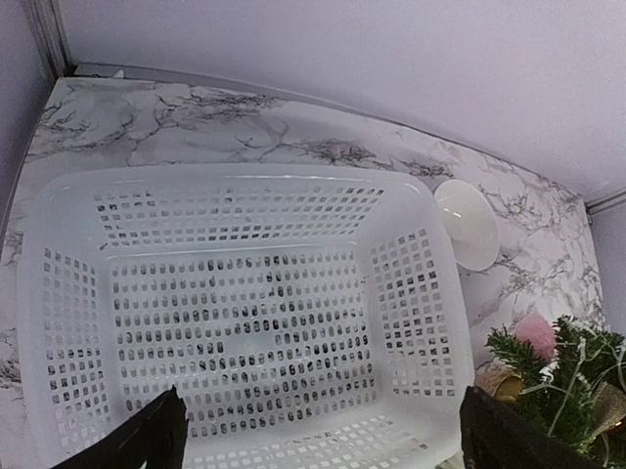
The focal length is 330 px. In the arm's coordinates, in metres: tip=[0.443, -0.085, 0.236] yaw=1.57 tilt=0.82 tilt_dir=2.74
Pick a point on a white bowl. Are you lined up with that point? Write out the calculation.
White bowl: pixel (466, 212)
Where the gripper would land if lowered straight down: (234, 365)
Gap right in the picture ≈ 0.282 m
Gap up in the picture ≈ 0.178 m
Picture right, in the arm's axes = (cos(yaw), sin(yaw)) = (cos(1.57), sin(1.57)) = (0.001, 1.000)
Picture up, in the arm's axes = (-sin(yaw), cos(yaw)) = (-1.000, 0.001)
Move = gap right · picture right + gap up · picture up = 0.282 · (0.001, 1.000) + 0.178 · (-1.000, 0.001) = (-0.178, 0.282) m
New position = tip + move = (0.443, -0.085) + (-0.178, 0.282) = (0.265, 0.197) m
Distance to move = √((-0.178)² + 0.282²) = 0.333 m
Lined up (within 0.02 m)? 0.333 ≥ 0.02, so no
